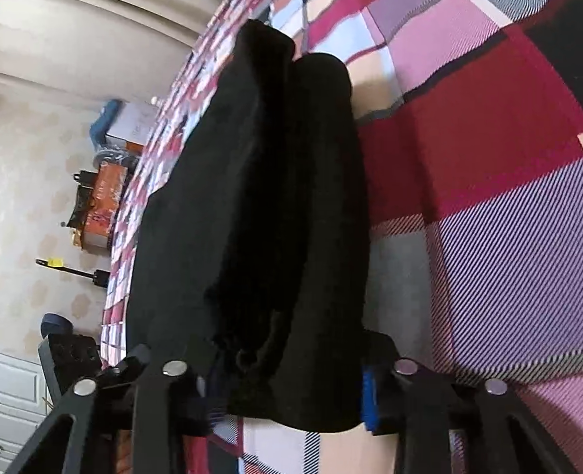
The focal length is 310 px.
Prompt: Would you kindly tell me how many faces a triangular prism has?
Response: Five faces

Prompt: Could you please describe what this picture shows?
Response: A crumpled piece of dark fabric lies on a patterned cloth with stitched edges, with dark gripper parts visible along the bottom of the view.

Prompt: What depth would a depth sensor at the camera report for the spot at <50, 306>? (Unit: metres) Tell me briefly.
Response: Maybe 1.68 m.

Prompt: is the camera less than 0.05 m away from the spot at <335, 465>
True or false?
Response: False.

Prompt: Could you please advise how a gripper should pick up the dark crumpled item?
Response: Pinch a raised fold and lift gently.

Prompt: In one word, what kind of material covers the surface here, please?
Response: Fabric

